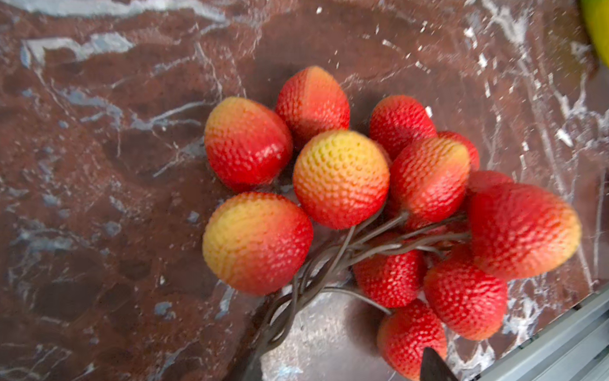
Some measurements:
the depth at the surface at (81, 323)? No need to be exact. 13 centimetres
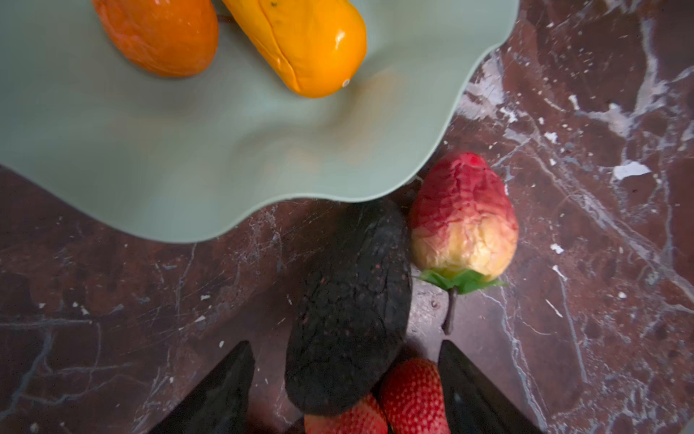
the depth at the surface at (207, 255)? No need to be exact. 14 centimetres
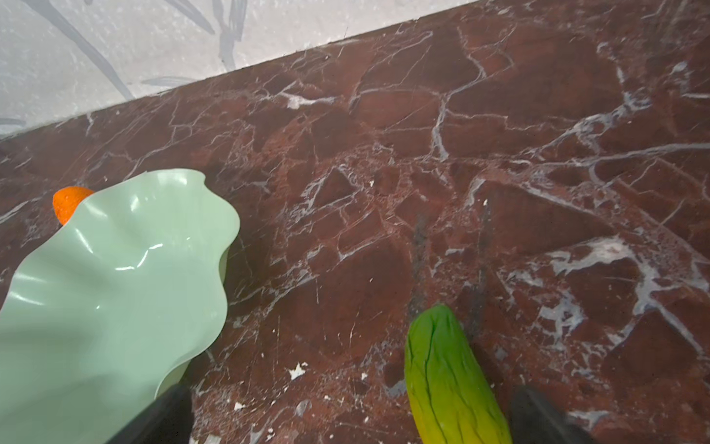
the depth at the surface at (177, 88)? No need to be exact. 50 centimetres
